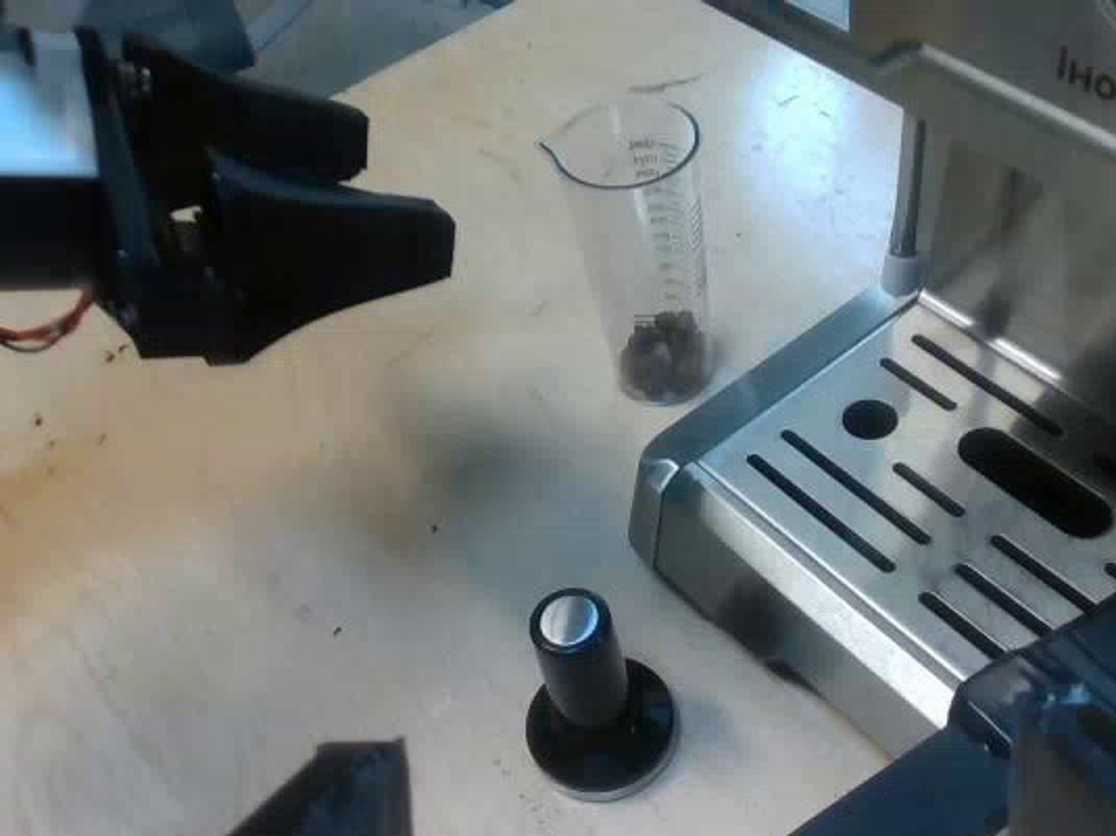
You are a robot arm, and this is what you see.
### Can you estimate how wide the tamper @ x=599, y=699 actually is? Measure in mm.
45 millimetres

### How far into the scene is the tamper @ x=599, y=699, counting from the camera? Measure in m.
0.399 metres

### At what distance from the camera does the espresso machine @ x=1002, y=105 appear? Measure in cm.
23.2 centimetres

